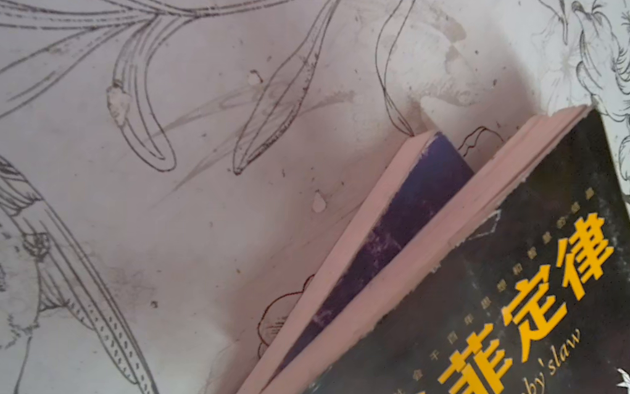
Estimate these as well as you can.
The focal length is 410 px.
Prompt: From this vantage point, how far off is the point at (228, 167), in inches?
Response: 5.6

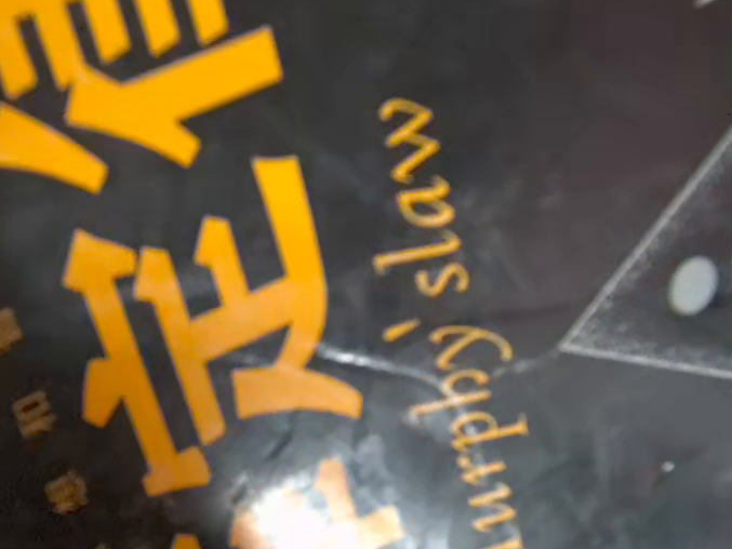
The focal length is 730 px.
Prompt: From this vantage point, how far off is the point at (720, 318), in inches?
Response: 4.0

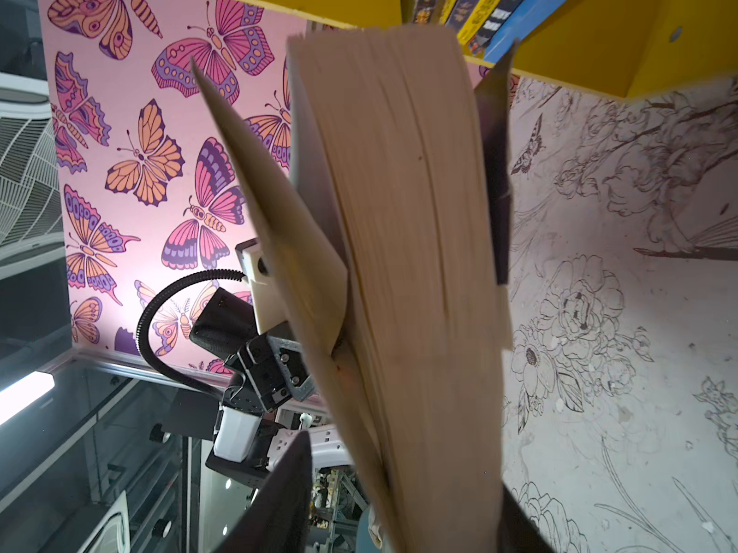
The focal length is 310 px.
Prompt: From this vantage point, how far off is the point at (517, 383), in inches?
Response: 14.7

